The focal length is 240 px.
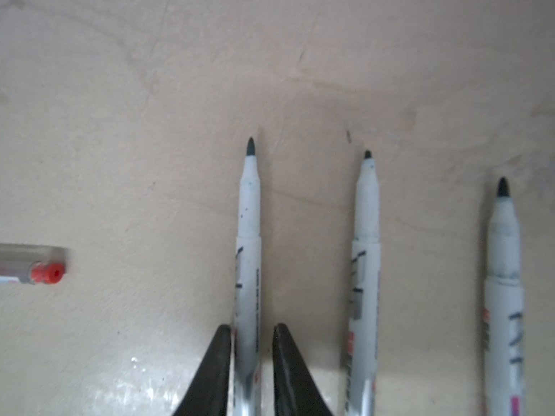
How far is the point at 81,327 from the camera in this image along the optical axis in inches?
3.95

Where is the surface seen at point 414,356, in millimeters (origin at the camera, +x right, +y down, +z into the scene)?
(55, 57, 107)

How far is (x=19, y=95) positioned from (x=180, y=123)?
0.251ft

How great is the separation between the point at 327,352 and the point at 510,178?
0.324 feet

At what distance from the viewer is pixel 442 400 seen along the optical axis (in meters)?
0.11

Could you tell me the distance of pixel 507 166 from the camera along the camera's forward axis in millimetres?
107

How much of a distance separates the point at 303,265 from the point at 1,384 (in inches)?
5.84

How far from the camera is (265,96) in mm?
102

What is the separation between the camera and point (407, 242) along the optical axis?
0.347 ft

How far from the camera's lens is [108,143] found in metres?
0.10

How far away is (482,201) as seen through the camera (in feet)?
0.35

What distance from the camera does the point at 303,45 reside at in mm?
102

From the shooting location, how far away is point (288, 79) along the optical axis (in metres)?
0.10

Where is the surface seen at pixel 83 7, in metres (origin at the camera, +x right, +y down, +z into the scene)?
(-0.086, -0.083, 0.097)

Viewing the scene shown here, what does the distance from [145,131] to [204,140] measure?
1.03 inches

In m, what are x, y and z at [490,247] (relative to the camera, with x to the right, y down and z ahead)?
(0.081, 0.014, 0.103)

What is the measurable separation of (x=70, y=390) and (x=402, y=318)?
5.86 inches
